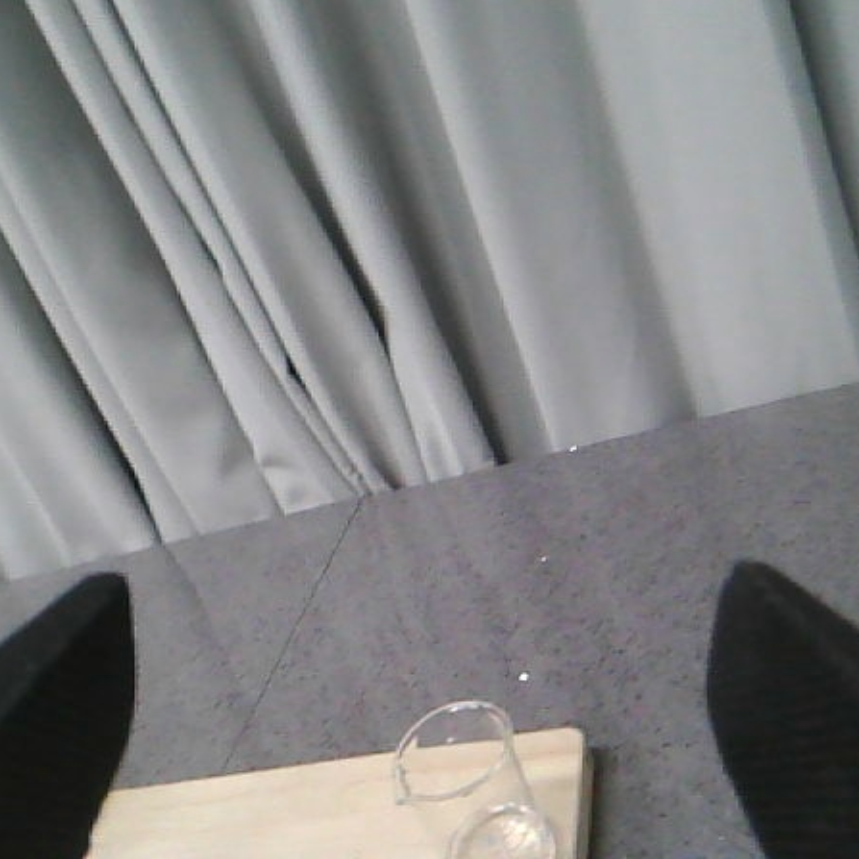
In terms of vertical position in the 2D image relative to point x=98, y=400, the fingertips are further down.
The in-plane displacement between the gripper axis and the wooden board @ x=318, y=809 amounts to 2.1 inches left and 11.1 inches down.
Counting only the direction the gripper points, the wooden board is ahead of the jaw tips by 10.0 inches.
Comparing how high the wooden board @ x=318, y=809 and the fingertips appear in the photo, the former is lower.
